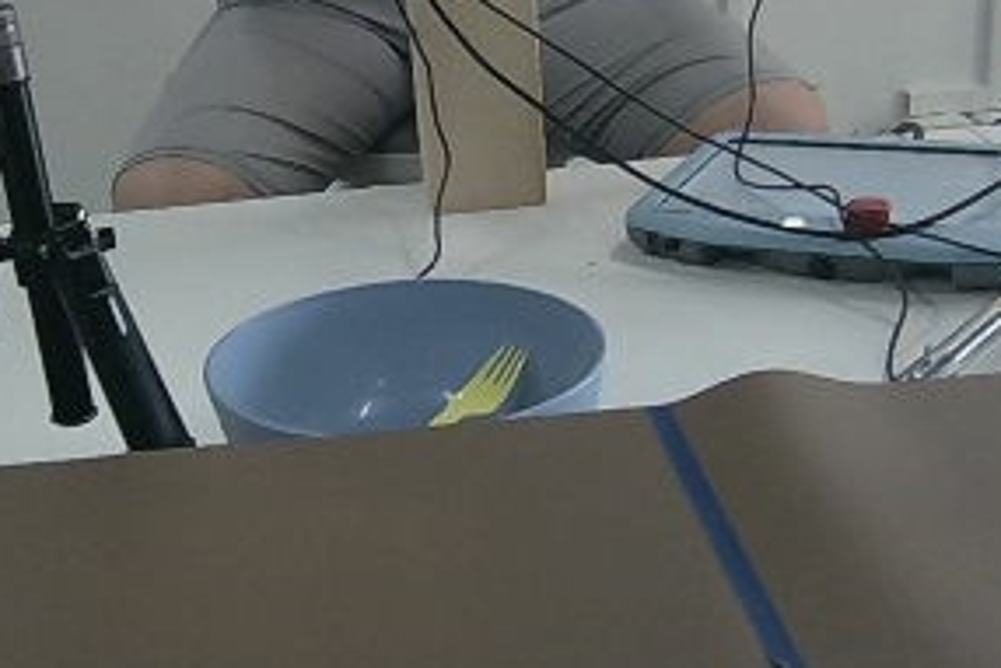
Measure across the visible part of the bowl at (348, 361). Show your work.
Physical size ≈ 19.6 cm
Edges: (204, 374), (601, 334)
Apparent size = √((601 - 204)² + (374 - 334)²) = 399 px
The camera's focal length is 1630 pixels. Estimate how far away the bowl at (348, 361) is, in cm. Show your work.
Distance from the camera = focal length · physical size / apparent size = 1630 · 19.6 / 399 = 80.1 cm
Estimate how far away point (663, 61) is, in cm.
146.6
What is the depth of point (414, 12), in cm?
123.0
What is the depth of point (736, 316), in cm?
103.0
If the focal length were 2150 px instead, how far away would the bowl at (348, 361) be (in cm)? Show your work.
Distance from the camera = focal length · physical size / apparent size = 2150 · 19.6 / 399 = 105.6 cm
